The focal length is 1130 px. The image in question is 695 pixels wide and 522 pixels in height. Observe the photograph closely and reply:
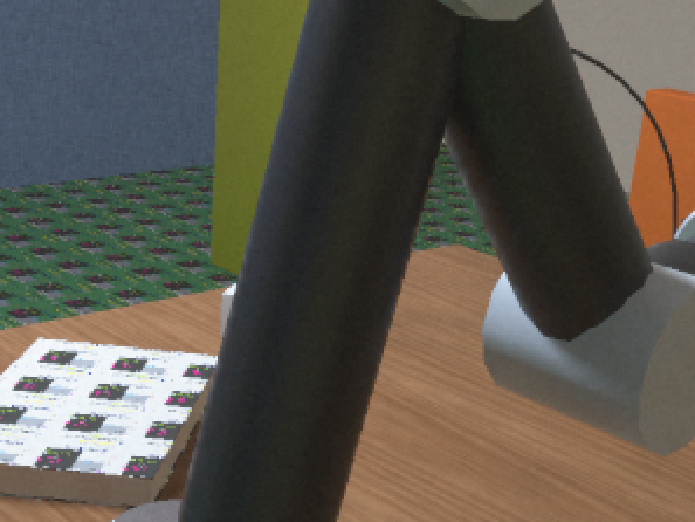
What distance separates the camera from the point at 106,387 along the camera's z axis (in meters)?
0.87

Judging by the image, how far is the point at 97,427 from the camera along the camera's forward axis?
806 millimetres

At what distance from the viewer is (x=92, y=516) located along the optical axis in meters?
0.73

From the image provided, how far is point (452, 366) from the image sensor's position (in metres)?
1.03

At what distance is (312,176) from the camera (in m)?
0.34

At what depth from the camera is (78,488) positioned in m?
0.75

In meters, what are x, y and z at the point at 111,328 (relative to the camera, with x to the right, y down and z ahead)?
(-0.215, 0.063, 1.059)

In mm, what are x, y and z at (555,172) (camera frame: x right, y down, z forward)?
(68, -29, 369)

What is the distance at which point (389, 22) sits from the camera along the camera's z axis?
1.097 ft

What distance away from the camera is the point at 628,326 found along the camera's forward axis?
0.39 m

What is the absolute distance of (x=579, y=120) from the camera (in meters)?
0.37
